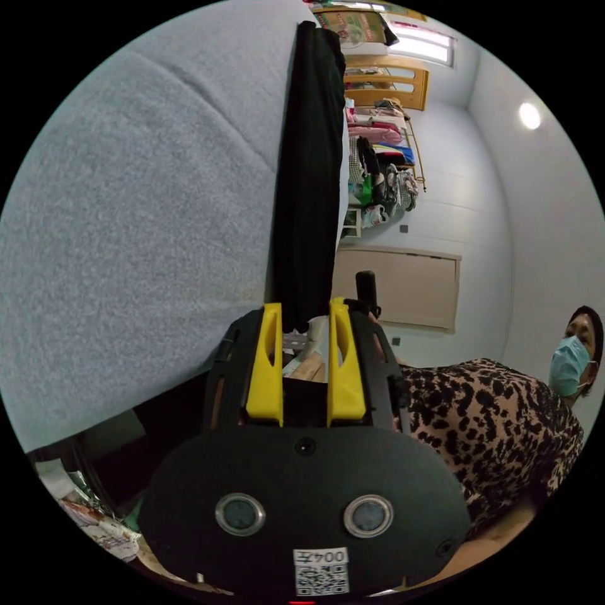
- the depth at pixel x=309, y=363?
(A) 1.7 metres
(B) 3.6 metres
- (A) 1.7 metres
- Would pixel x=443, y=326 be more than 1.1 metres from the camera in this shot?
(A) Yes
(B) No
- (A) Yes
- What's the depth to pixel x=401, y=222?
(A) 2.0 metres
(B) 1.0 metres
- (A) 2.0 metres
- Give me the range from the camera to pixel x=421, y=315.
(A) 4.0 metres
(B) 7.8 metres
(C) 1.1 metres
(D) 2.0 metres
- (D) 2.0 metres
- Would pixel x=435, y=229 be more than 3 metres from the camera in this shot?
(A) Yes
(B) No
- (B) No
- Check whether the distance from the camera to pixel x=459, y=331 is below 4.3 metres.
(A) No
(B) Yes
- (B) Yes
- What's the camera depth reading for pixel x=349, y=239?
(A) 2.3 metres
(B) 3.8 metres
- (A) 2.3 metres
